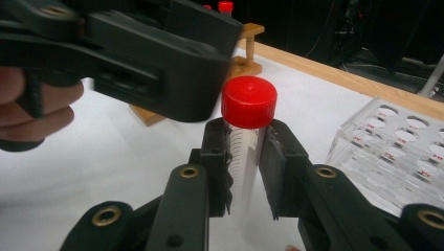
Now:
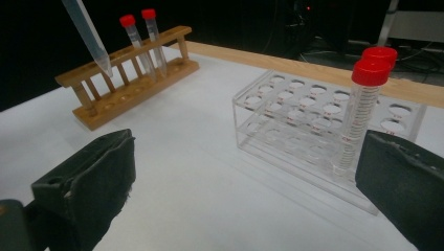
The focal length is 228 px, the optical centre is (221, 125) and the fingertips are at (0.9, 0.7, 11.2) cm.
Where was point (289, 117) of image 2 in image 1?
[419, 170]
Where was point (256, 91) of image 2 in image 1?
[364, 123]
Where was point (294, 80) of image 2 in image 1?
[410, 116]
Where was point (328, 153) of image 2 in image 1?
out of view
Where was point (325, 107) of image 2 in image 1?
out of view
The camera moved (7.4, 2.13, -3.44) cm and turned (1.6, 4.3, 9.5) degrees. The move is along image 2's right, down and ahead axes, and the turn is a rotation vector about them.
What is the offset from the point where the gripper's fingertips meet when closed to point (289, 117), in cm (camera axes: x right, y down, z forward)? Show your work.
In image 1: (419, 170)
Lens distortion: small
Corrected for the turn = (419, 170) rotated by (-1.6, -4.3, -9.5) degrees = (396, 144)
Disparity in x = 396 - 289 = 107 px
Pixels from centre = 396 - 221 = 175 px
Depth = (focal length * move right - pixels from centre * move ahead) / disparity = (228 * 7.4 - 175 * (-3.44)) / 107 = (1687.2 - (-602)) / 107 = 2289.2 / 107 = 21.4 cm
Right of the camera = (x - centre x) * depth / focal length = (289 - 221) * 21.4 / 228 = 6.4 cm
Down from the camera = (y - centre y) * depth / focal length = (117 - 125) * 21.4 / 228 = -0.8 cm
Offset = (right, down, depth) - fingertips = (6.4, -0.8, 21.4) - (0.9, 0.7, 11.2) = (5.5, -1.5, 10.2) cm
Would the fingertips close on that exact spot? no
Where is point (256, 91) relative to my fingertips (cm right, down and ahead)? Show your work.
In image 1: (364, 123)
Lens distortion: small
Corrected for the turn = (364, 123) rotated by (-1.6, -4.3, -9.5) degrees = (339, 108)
Disparity in x = 339 - 256 = 83 px
Pixels from centre = 339 - 221 = 118 px
Depth = (focal length * move right - pixels from centre * move ahead) / disparity = (228 * 7.4 - 118 * (-3.44)) / 83 = (1687.2 - (-405.92)) / 83 = 2093.12 / 83 = 25.2 cm
Right of the camera = (x - centre x) * depth / focal length = (256 - 221) * 25.2 / 228 = 3.9 cm
Down from the camera = (y - centre y) * depth / focal length = (91 - 125) * 25.2 / 228 = -3.8 cm
Offset = (right, down, depth) - fingertips = (3.9, -3.8, 25.2) - (0.9, 0.7, 11.2) = (3.0, -4.5, 14.0) cm
Would the fingertips close on that exact spot? no
